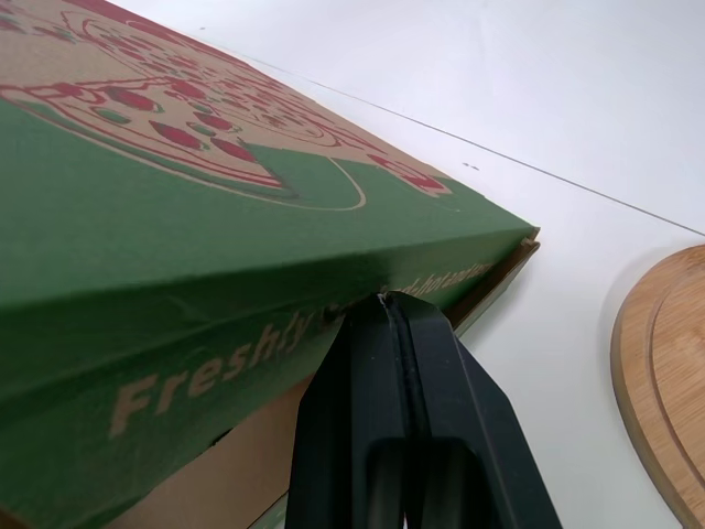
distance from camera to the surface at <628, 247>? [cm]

24.7 centimeters

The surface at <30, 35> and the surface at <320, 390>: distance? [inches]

4.3 inches

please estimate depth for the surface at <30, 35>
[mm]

103 millimeters

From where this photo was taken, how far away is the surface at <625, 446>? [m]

0.181 meters

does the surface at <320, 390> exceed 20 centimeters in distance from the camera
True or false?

false

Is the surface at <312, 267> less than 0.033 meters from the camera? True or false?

false

